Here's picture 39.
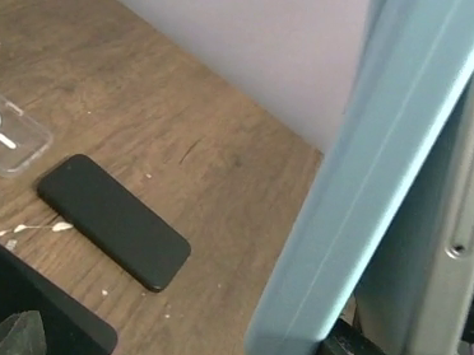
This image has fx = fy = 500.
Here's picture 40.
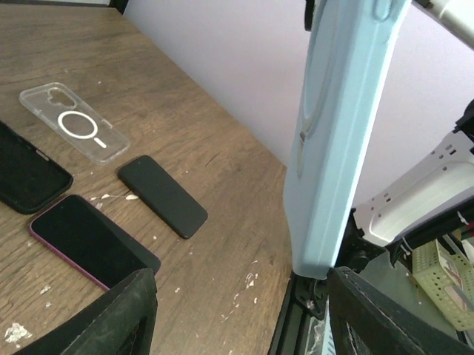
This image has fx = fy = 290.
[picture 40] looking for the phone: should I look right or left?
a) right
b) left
b
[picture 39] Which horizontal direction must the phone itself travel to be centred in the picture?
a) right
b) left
a
